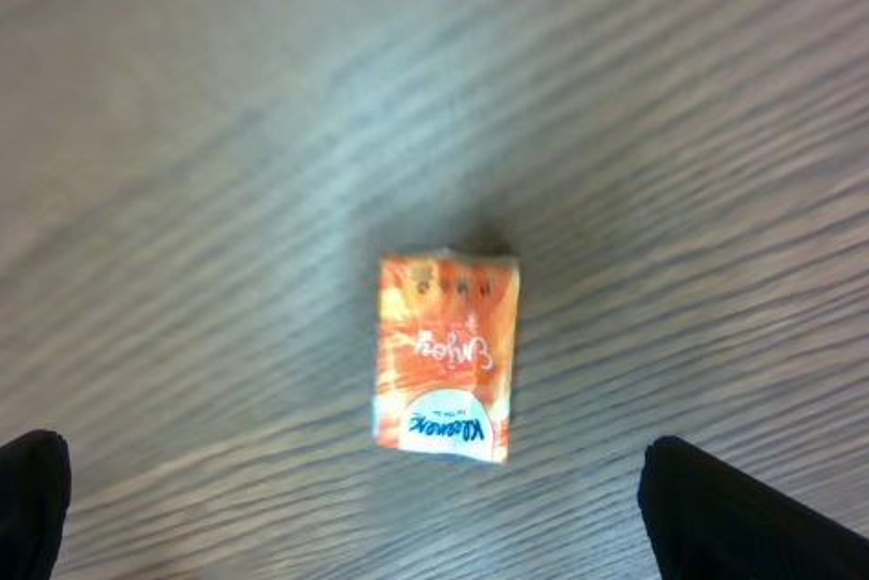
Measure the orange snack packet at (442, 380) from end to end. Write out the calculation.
True span ≈ 7.4 cm
Edges: (438, 452), (451, 254)
Span in pixels = √((451 − 438)² + (452 − 254)²) = 198 px
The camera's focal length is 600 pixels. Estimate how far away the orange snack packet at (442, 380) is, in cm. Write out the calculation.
Distance from the camera = focal length × true span / span in pixels = 600 × 7.4 / 198 = 22.4 cm
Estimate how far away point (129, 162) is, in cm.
25.5
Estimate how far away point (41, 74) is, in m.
0.256
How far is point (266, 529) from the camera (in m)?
0.267
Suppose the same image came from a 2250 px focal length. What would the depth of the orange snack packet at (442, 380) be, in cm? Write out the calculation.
Distance from the camera = focal length × true span / span in pixels = 2250 × 7.4 / 198 = 84.1 cm
